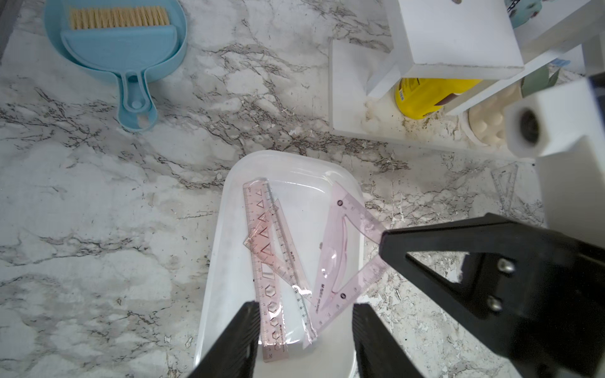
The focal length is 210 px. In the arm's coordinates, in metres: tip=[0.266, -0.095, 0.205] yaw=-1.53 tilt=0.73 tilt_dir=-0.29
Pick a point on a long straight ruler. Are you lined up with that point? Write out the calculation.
Long straight ruler: at (267, 259)
Where the gripper would land if it went straight down: (264, 266)
Offset right in the picture ≈ 0.003 m
Offset up in the picture ≈ 0.008 m
Picture right, in the arm's axes = (cos(yaw), sin(yaw)) = (cos(-1.53), sin(-1.53)) = (0.041, -0.999)
Picture up, in the arm's axes = (-sin(yaw), cos(yaw)) = (0.999, 0.041)
Move = offset right * picture right + offset up * picture up = 0.003 * (0.041, -0.999) + 0.008 * (0.999, 0.041) = (0.008, -0.003) m
New position = tip + move = (0.266, -0.095) + (0.008, -0.003) = (0.274, -0.098) m
Length of the move = sqrt(0.008^2 + (-0.003)^2) = 0.009 m
Lined up (within 0.02 m)? 0.009 < 0.02, so yes
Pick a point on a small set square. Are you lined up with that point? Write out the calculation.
Small set square: at (278, 242)
Where the gripper would land if it went straight down: (264, 266)
Offset right in the picture ≈ 0.018 m
Offset up in the picture ≈ 0.027 m
Picture right, in the arm's axes = (cos(yaw), sin(yaw)) = (cos(-1.53), sin(-1.53)) = (0.041, -0.999)
Picture up, in the arm's axes = (-sin(yaw), cos(yaw)) = (0.999, 0.041)
Move = offset right * picture right + offset up * picture up = 0.018 * (0.041, -0.999) + 0.027 * (0.999, 0.041) = (0.028, -0.017) m
New position = tip + move = (0.266, -0.095) + (0.028, -0.017) = (0.294, -0.112) m
Length of the move = sqrt(0.028^2 + (-0.017)^2) = 0.033 m
Lined up (within 0.02 m)? 0.033 >= 0.02, so no
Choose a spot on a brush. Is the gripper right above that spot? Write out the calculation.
Brush: at (114, 42)
Where the gripper would land if it went straight down: (264, 266)
Offset right in the picture ≈ -0.192 m
Offset up in the picture ≈ 0.252 m
Picture right, in the arm's axes = (cos(yaw), sin(yaw)) = (cos(-1.53), sin(-1.53)) = (0.041, -0.999)
Picture up, in the arm's axes = (-sin(yaw), cos(yaw)) = (0.999, 0.041)
Move = offset right * picture right + offset up * picture up = -0.192 * (0.041, -0.999) + 0.252 * (0.999, 0.041) = (0.244, 0.202) m
New position = tip + move = (0.266, -0.095) + (0.244, 0.202) = (0.510, 0.107) m
Length of the move = sqrt(0.244^2 + 0.202^2) = 0.317 m
Lined up (within 0.02 m)? 0.317 >= 0.02, so no
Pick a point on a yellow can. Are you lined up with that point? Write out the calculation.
Yellow can: at (425, 98)
Where the gripper would land if it went straight down: (264, 266)
Offset right in the picture ≈ 0.219 m
Offset up in the picture ≈ 0.222 m
Picture right, in the arm's axes = (cos(yaw), sin(yaw)) = (cos(-1.53), sin(-1.53)) = (0.041, -0.999)
Picture up, in the arm's axes = (-sin(yaw), cos(yaw)) = (0.999, 0.041)
Move = offset right * picture right + offset up * picture up = 0.219 * (0.041, -0.999) + 0.222 * (0.999, 0.041) = (0.231, -0.210) m
New position = tip + move = (0.266, -0.095) + (0.231, -0.210) = (0.497, -0.305) m
Length of the move = sqrt(0.231^2 + (-0.210)^2) = 0.312 m
Lined up (within 0.02 m)? 0.312 >= 0.02, so no
